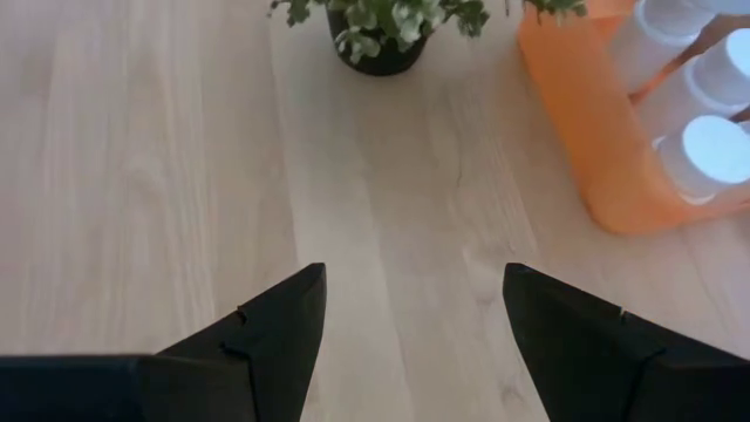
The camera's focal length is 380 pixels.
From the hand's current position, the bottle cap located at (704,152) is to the right.
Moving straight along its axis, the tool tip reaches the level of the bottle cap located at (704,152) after 80 mm.
